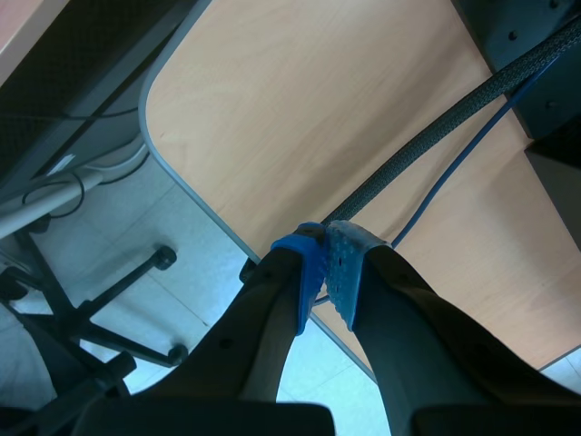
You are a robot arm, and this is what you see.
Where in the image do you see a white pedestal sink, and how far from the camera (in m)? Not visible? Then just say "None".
None
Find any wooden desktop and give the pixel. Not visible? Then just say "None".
(300, 118)
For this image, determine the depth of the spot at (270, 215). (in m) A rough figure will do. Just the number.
0.31
